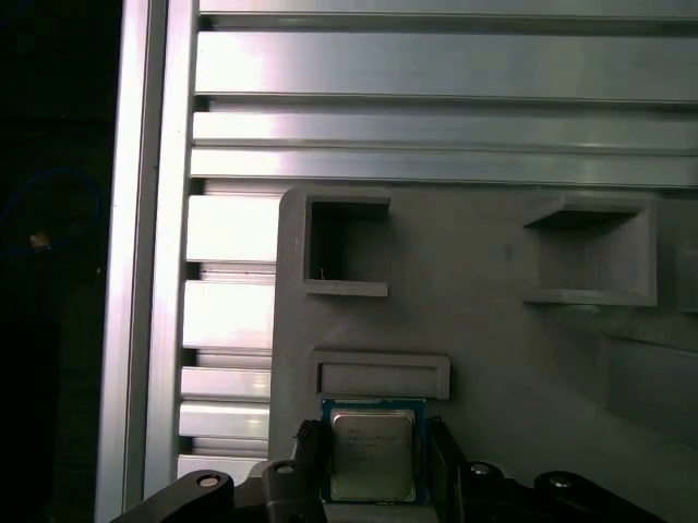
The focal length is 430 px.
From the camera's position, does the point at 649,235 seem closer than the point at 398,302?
Yes

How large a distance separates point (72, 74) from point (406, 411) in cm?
131.8

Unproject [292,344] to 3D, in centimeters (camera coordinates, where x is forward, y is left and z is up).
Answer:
(19.0, 2.5, -3.4)

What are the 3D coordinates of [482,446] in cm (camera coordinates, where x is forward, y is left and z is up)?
(18.5, -5.7, -7.8)

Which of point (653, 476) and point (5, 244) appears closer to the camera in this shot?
point (653, 476)

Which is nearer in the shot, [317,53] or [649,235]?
[649,235]

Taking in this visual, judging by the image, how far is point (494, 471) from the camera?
4.34 inches

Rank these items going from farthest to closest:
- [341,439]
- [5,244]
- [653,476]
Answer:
[5,244] → [653,476] → [341,439]

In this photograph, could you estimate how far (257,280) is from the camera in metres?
0.201

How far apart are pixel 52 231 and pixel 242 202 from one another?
3.714ft

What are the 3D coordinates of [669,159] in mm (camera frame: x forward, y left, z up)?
(196, -147, 49)

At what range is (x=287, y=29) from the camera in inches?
8.14

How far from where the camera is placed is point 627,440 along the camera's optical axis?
0.184 meters

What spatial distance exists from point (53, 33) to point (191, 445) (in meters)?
1.333

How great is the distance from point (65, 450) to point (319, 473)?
122.9 centimetres

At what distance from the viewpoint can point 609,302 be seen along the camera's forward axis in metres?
0.149

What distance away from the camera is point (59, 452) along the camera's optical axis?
1048 millimetres

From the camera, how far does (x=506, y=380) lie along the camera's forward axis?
0.612 ft

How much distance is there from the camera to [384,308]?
0.622 feet

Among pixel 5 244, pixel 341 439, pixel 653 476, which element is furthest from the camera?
pixel 5 244

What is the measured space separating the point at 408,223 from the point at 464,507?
11.9 cm

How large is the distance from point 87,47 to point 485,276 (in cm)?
130.3

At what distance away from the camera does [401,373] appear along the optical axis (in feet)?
0.586
